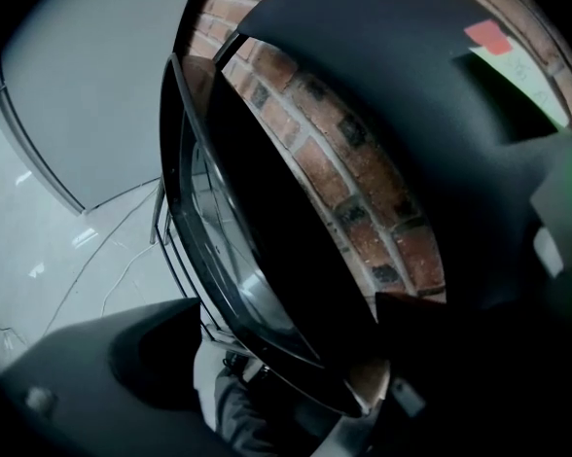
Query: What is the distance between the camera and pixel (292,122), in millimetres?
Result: Approximately 188 millimetres
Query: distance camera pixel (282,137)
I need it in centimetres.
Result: Approximately 21.1 centimetres
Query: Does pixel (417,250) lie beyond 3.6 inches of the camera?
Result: Yes
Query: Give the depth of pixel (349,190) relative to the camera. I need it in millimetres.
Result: Approximately 185 millimetres
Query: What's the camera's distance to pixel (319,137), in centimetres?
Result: Approximately 17.6 centimetres
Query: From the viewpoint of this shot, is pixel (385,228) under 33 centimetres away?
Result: Yes
